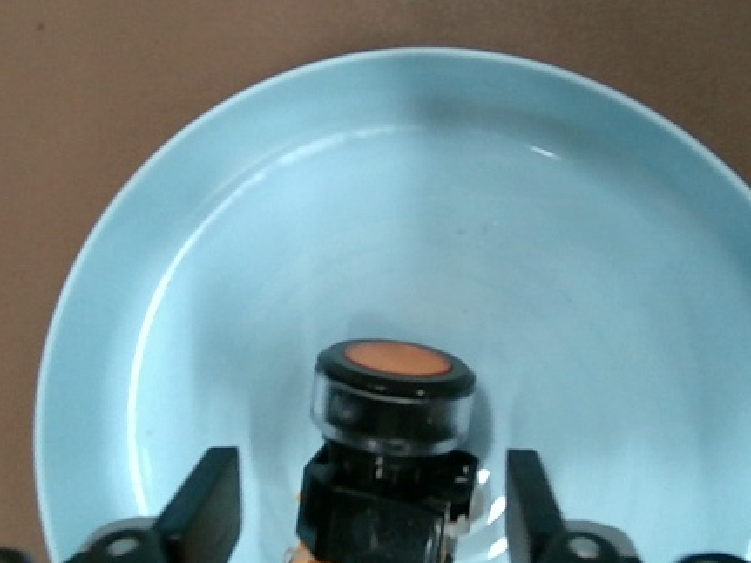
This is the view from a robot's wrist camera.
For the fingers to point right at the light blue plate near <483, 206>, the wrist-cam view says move up.
